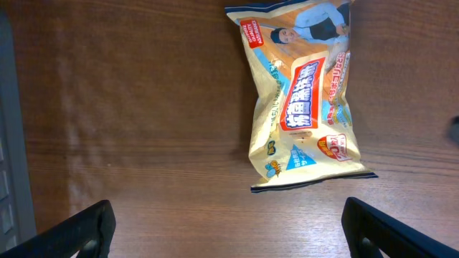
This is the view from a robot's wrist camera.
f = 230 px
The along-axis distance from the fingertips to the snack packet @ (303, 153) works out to 14.8 cm.
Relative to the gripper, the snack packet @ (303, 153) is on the right.
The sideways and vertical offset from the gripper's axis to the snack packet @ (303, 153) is 8.0 cm right and 6.3 cm down.
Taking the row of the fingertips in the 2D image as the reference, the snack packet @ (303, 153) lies above it.
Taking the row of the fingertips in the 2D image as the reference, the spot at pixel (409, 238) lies below it.
